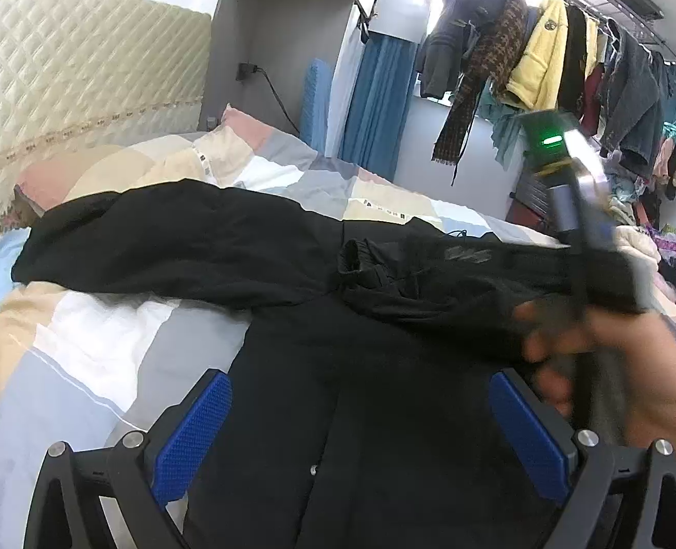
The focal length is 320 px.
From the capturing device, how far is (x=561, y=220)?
0.13 meters

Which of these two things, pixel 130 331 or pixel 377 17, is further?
pixel 377 17

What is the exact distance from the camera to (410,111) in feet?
6.58

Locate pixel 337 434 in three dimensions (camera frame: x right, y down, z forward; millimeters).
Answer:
(-2, 116, 209)

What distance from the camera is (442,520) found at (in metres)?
0.14

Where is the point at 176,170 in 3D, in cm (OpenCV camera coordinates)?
(-31.1, -19.7, 52.8)

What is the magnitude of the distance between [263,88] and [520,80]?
1162 mm

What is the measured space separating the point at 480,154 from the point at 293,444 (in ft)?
7.99

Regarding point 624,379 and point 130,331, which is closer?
point 624,379

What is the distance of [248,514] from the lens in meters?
0.13

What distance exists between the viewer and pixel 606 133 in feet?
3.62

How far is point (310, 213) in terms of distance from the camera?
45.5 cm

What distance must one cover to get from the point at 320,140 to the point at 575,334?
1.24 meters

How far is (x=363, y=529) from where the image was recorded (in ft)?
0.46

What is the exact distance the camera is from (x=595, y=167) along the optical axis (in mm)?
120

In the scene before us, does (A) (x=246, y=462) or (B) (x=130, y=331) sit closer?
(A) (x=246, y=462)

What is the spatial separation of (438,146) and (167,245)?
140.0 centimetres

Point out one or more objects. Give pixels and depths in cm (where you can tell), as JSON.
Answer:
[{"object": "bed", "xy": [82, 347]}, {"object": "coat", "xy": [365, 434], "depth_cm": 21.2}, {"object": "headboard", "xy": [67, 90]}, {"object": "green light", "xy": [553, 141], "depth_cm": 12.5}]
